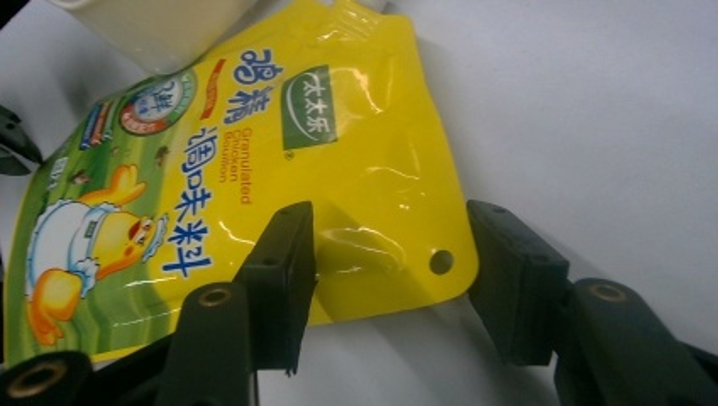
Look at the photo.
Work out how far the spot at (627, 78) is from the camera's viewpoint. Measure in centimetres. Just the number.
11
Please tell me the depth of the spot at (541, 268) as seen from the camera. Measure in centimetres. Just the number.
7
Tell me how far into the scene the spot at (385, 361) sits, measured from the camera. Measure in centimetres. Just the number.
11
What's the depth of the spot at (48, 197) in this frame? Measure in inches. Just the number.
7
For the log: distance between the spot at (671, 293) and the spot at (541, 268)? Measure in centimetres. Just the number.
5
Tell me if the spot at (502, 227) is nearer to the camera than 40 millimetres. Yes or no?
No
